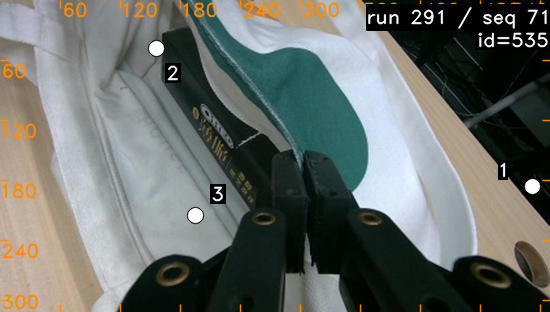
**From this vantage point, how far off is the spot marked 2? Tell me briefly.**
Around 25.1 centimeters.

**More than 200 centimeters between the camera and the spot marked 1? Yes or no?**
no

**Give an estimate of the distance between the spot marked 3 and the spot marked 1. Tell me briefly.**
Roughly 104.6 centimeters in a straight line.

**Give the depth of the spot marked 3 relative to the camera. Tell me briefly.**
Looks like 19.2 centimeters.

